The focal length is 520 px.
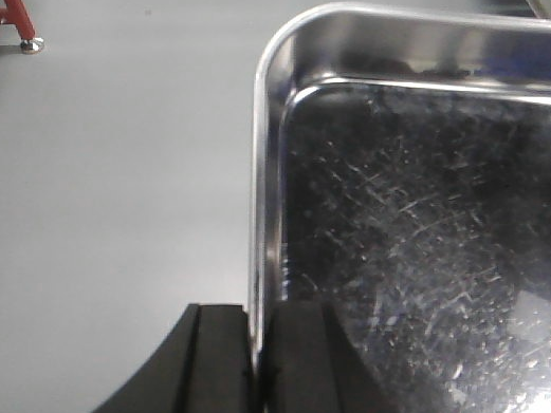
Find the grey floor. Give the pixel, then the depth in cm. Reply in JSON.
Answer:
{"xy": [105, 186], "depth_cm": 106.6}

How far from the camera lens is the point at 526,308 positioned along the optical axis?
21.3cm

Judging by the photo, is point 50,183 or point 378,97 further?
point 50,183

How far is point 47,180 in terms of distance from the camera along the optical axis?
3.419 feet

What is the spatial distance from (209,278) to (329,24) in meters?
0.866

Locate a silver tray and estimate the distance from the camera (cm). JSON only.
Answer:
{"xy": [430, 239], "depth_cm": 20.2}

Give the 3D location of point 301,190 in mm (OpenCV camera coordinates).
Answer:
(11, -6, 210)

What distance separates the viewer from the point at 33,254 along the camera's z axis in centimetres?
100.0

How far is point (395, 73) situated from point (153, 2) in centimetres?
134.2

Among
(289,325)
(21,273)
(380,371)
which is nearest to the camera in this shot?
(289,325)

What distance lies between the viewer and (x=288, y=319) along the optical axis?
108 millimetres

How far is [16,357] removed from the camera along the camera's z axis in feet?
3.141

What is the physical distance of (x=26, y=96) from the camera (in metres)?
1.119

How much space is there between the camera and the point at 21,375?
0.985m

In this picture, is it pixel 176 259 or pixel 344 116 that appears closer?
pixel 344 116

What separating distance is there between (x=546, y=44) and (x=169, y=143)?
3.160 ft

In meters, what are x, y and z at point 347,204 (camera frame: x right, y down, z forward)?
(0.028, -0.001, 0.206)

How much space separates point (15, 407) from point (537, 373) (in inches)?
38.42

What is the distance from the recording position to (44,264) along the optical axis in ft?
3.338
